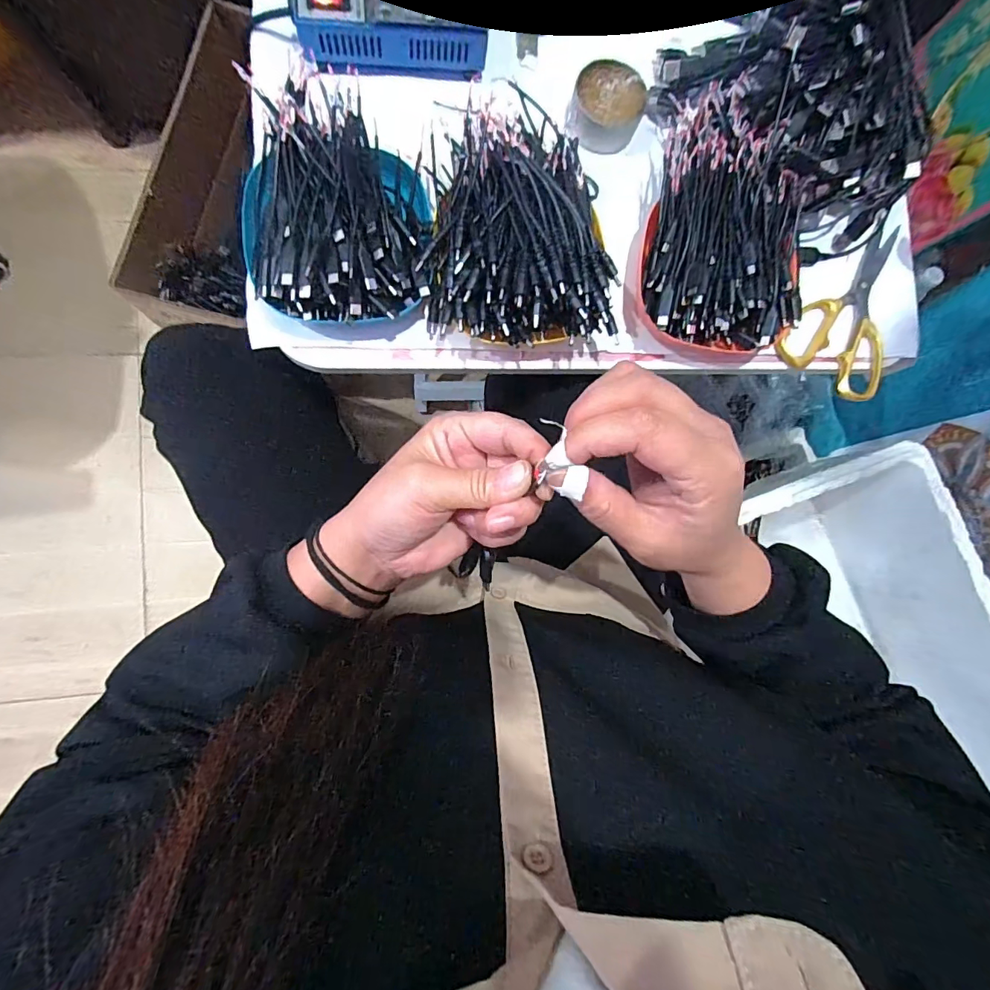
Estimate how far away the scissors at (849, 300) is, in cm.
44.1
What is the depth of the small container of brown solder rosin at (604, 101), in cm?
41.3
